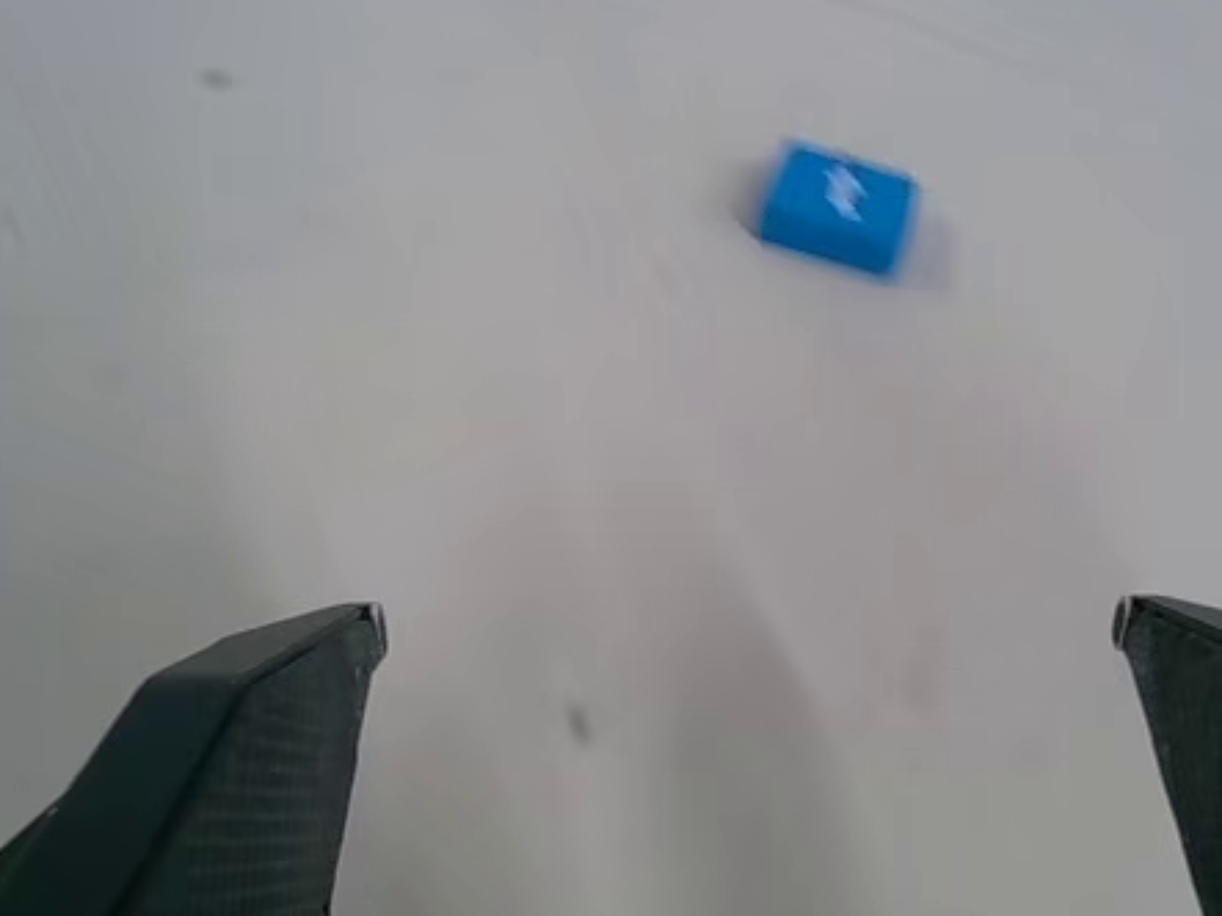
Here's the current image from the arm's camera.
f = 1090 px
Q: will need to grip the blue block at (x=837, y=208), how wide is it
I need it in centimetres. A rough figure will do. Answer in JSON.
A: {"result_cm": 3}
